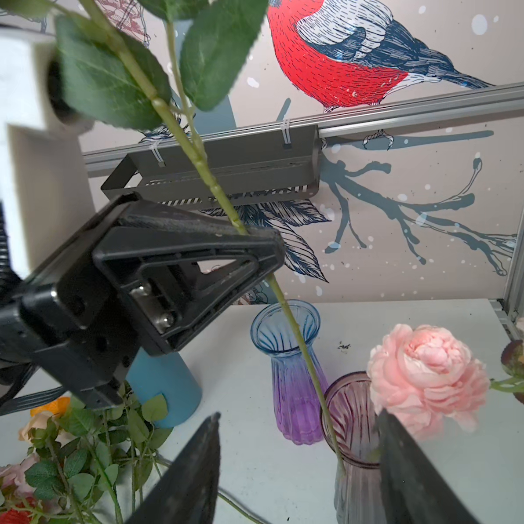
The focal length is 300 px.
left shift needed to align gripper with the pink flower located at 423,370? Reply YES or NO.
NO
What's the approach distance from the fingertips to the pink flower located at 423,370? Reply in plain English.
The gripper's remaining advance to be level with the pink flower located at 423,370 is 3.2 inches.
